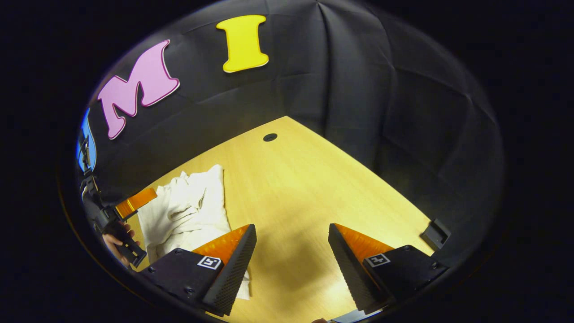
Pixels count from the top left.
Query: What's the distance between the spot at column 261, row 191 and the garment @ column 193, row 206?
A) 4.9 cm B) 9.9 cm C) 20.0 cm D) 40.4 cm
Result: C
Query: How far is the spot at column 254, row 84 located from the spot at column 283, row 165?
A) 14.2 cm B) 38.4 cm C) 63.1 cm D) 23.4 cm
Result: B
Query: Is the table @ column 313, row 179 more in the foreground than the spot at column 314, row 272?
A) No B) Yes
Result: A
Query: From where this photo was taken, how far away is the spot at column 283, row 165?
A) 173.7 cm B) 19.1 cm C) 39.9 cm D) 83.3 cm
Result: C
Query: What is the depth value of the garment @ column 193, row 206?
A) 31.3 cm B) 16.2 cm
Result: A
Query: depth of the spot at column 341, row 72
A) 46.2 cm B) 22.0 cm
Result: A
